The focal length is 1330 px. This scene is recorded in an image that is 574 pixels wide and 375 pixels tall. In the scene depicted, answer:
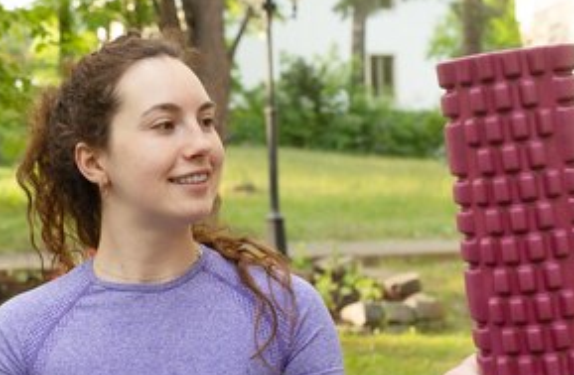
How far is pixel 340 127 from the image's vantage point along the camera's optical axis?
28764 mm

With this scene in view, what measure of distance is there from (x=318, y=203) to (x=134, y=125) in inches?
712

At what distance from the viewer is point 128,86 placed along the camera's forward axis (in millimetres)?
2105

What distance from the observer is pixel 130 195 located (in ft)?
6.82

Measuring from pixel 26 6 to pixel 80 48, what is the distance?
2.59 feet

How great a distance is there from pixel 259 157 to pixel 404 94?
11.0 meters

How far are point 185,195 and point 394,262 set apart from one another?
12.2m

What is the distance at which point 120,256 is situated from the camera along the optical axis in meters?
2.15

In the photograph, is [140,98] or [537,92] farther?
[140,98]

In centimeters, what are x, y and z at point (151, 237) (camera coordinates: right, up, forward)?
(-22, -8, 211)

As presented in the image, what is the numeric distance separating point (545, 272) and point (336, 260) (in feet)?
31.5

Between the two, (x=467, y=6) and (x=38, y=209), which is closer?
(x=38, y=209)

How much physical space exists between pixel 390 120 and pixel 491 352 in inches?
1078

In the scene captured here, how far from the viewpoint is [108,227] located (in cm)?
217

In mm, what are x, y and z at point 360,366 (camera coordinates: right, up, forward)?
(431, -1053, 7838)

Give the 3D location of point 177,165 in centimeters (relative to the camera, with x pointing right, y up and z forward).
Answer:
(-17, 3, 203)

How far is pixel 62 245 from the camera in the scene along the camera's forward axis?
235 cm

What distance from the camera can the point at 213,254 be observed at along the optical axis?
2200 mm

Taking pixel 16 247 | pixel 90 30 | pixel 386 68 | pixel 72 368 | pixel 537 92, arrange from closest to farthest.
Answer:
pixel 537 92, pixel 72 368, pixel 90 30, pixel 16 247, pixel 386 68

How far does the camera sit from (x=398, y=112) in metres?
29.5

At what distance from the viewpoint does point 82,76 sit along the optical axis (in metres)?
2.22

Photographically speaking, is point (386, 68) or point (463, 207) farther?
point (386, 68)

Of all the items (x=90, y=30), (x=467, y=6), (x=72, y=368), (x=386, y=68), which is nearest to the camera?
(x=72, y=368)
